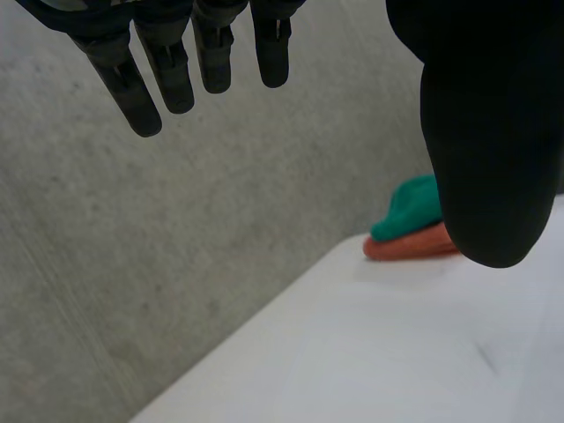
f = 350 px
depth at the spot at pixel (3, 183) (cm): 54.7
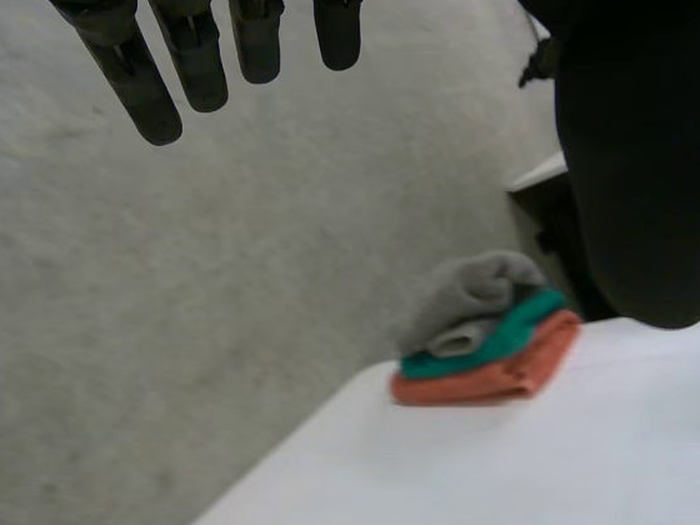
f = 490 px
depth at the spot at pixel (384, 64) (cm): 133.7
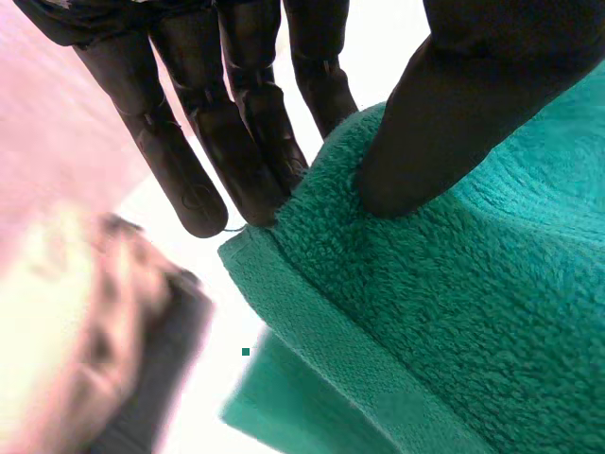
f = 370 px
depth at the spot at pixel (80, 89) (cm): 55.3
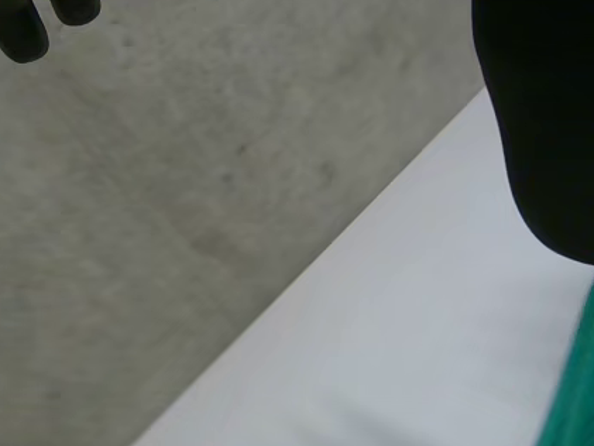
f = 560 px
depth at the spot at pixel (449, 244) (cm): 50.4
